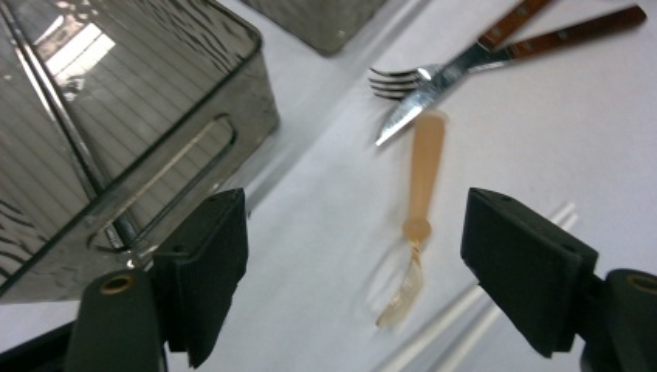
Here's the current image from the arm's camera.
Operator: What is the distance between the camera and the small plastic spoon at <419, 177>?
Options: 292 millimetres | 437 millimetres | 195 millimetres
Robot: 195 millimetres
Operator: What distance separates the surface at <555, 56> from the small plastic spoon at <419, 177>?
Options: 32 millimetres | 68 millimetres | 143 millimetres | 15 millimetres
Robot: 143 millimetres
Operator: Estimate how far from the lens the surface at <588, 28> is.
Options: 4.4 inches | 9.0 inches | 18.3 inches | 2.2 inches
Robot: 9.0 inches
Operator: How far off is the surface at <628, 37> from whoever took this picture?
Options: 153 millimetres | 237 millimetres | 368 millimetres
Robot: 237 millimetres
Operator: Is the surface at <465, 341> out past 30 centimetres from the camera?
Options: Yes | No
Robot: No
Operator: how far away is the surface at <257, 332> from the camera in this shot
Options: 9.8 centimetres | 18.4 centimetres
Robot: 18.4 centimetres
